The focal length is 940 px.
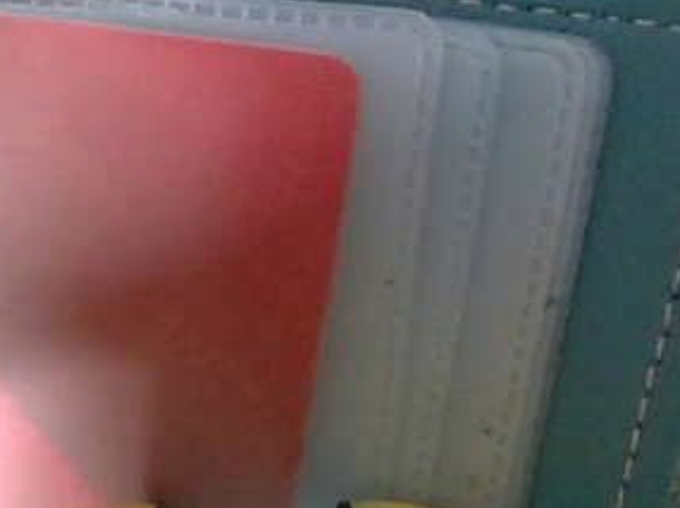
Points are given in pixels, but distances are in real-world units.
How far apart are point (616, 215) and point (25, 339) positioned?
52 millimetres

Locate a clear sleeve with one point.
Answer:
[480,237]

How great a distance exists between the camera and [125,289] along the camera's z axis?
0.081 meters

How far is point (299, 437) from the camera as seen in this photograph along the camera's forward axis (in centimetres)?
8.7

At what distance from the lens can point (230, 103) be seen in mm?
73

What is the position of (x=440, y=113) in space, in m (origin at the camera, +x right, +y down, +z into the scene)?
(0.008, -0.011, 0.074)

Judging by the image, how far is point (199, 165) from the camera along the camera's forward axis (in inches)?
2.98

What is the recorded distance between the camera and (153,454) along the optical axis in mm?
88

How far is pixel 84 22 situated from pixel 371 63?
0.023 metres

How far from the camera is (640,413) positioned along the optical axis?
0.271ft

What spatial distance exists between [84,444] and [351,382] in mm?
26

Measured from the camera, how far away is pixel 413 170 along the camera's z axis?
76 millimetres

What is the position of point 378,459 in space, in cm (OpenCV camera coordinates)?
(0.3, 1.9, 8.7)

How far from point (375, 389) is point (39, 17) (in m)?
0.043

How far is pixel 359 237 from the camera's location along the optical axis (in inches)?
3.10
